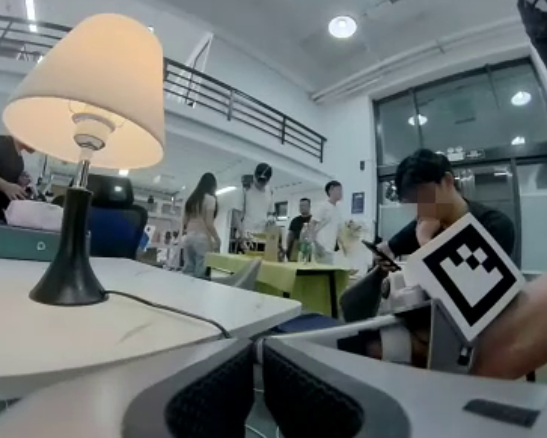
Query: What's the depth of the surface at <198, 73> in this frame?
[A] 7.6ft
[B] 3.4ft
[C] 5.1ft
[D] 11.3ft
Result: [D]
Query: Please report the distance between the lens and the surface at <98, 158>.
[A] 0.5ft
[B] 2.0ft
[C] 3.8ft
[D] 1.0ft
Result: [D]
Query: Looking at this photo, is the surface at <267, 252> or the surface at <160, 374> farther from where the picture was taken?
[A] the surface at <160, 374>
[B] the surface at <267, 252>
Result: [B]
Query: Pick the farther one: the surface at <306, 41> or the surface at <315, 274>.
[A] the surface at <315, 274>
[B] the surface at <306, 41>
Result: [B]
